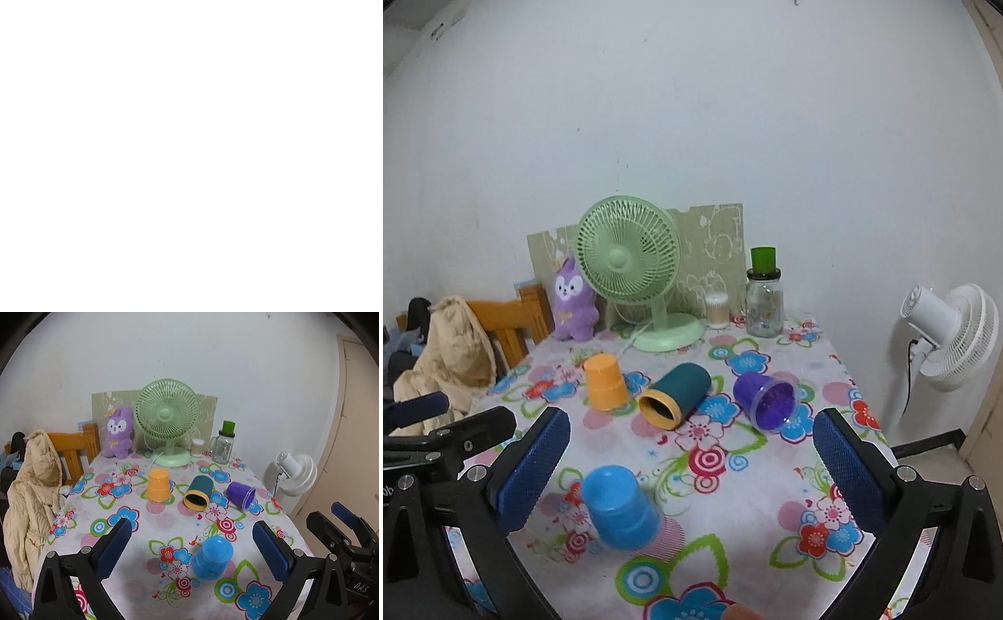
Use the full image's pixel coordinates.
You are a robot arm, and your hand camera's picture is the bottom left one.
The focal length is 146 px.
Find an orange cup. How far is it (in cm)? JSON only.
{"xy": [158, 485], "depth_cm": 36.7}
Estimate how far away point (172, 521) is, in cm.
34.9
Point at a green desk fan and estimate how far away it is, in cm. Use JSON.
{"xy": [167, 419], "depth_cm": 42.9}
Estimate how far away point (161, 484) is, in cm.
36.9
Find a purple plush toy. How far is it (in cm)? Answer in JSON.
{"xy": [118, 433], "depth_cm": 53.2}
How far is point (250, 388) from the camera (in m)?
0.599
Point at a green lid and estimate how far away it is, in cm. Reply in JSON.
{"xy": [228, 427], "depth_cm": 57.1}
